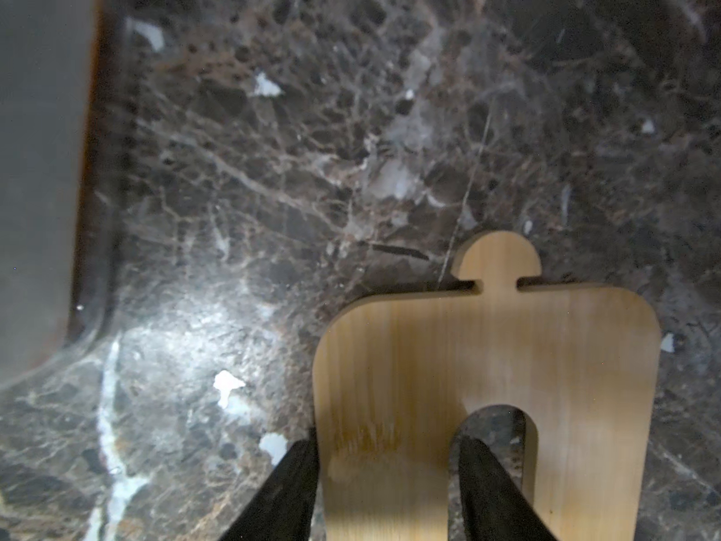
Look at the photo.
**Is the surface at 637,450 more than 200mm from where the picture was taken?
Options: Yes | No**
No

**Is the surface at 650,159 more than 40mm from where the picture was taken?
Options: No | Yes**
Yes

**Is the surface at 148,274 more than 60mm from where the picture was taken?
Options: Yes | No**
Yes

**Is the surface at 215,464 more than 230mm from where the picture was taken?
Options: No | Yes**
No

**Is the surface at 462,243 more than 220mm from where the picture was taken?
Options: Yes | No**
No

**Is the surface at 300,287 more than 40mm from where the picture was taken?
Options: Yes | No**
Yes

